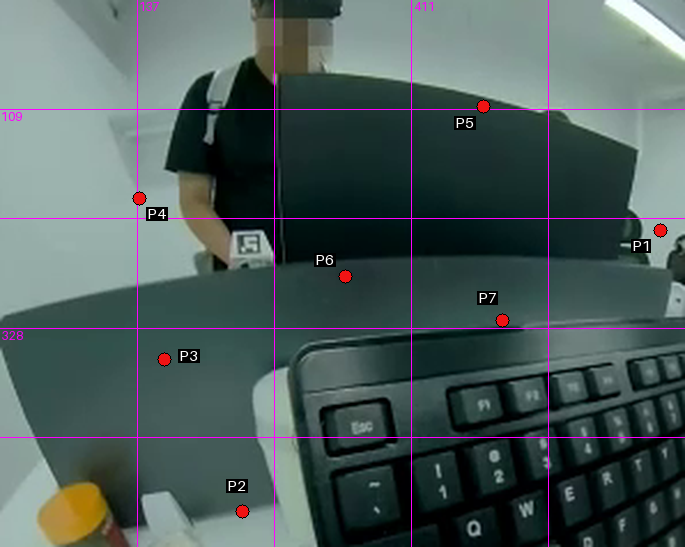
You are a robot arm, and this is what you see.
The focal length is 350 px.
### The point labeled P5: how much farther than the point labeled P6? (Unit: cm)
14.9 centimeters.

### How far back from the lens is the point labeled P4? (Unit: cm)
297.0 centimeters.

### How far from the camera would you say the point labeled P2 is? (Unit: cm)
31.9 centimeters.

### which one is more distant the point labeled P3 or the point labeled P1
The point labeled P1.

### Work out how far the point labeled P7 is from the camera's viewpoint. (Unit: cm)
34.1 centimeters.

